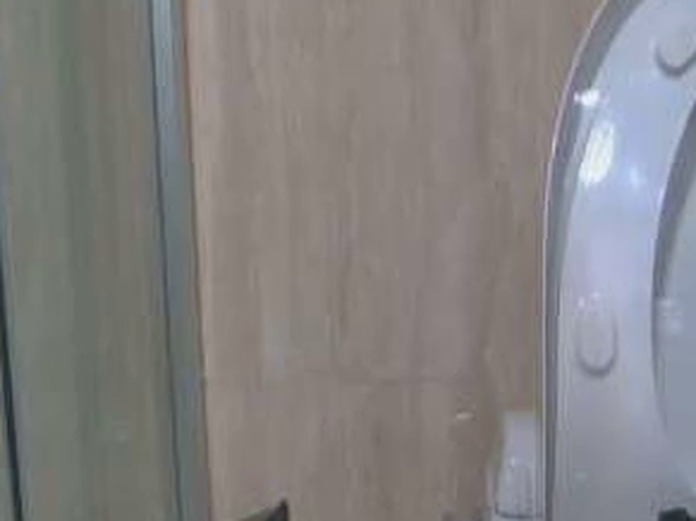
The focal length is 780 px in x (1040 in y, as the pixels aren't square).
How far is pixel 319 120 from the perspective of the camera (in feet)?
3.282

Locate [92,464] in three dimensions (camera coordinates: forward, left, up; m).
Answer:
(0.858, 0.268, -0.163)

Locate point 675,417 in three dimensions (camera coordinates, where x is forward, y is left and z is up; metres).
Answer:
(0.685, -0.302, -0.108)

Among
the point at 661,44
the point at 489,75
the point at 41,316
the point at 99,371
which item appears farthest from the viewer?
the point at 489,75

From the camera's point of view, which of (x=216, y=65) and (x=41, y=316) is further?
(x=216, y=65)

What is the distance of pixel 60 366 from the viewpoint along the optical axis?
0.790 meters

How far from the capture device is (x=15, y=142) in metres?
0.709

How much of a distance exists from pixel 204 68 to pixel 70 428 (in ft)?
1.249

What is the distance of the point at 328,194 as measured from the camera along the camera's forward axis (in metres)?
1.011

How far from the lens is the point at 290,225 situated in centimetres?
102.1

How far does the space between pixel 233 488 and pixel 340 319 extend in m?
0.228

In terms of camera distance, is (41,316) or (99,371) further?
(99,371)

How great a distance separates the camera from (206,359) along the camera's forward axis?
1056 millimetres

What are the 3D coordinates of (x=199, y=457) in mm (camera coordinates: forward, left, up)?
(1050, 192, -195)

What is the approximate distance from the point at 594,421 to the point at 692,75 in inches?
9.65

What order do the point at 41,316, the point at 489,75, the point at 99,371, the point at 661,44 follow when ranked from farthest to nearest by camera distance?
the point at 489,75 → the point at 99,371 → the point at 41,316 → the point at 661,44

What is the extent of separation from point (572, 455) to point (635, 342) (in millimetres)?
88

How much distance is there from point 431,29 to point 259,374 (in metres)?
0.402

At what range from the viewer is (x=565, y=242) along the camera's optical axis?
65.0 centimetres

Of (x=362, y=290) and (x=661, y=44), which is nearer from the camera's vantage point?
(x=661, y=44)

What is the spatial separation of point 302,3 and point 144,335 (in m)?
0.359

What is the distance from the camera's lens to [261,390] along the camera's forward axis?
1048 millimetres

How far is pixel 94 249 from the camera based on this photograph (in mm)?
873
